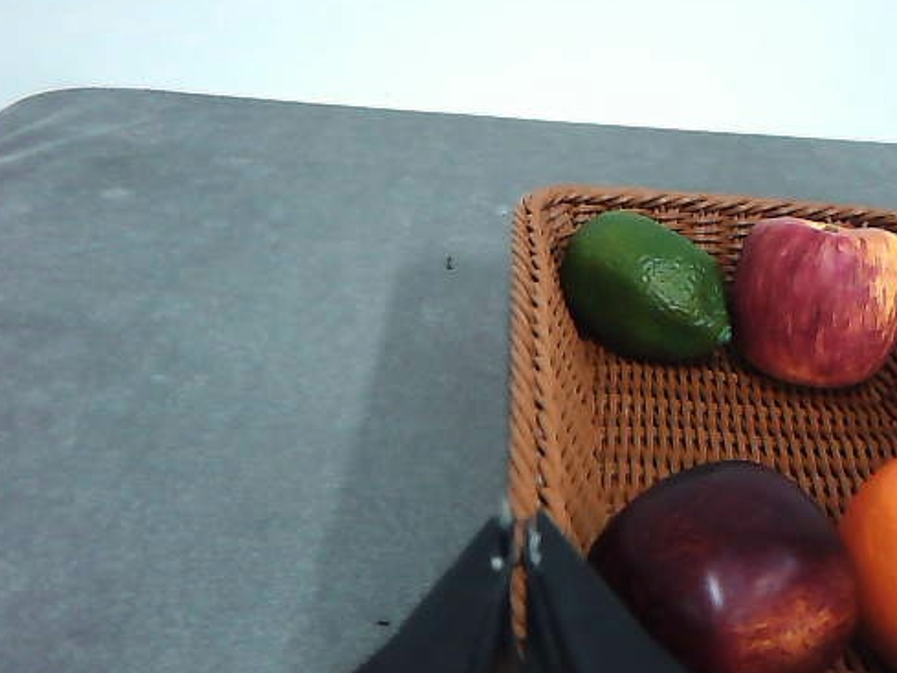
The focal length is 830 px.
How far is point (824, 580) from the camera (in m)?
0.204
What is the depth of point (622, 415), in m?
0.340
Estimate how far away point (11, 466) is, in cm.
30.3
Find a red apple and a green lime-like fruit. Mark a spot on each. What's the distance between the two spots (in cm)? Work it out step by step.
Red apple: at (822, 290), depth ≈ 32.9 cm
Green lime-like fruit: at (642, 290), depth ≈ 35.0 cm
Offset in the image plane ≈ 6.8 cm
Depth offset = 35.0 − 32.9 = 2.1 cm
Total distance = √(offset in the image plane² + depth offset²) = √(6.8² + 2.1²) = 7.1 cm
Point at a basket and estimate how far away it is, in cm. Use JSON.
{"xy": [602, 422], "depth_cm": 33.4}
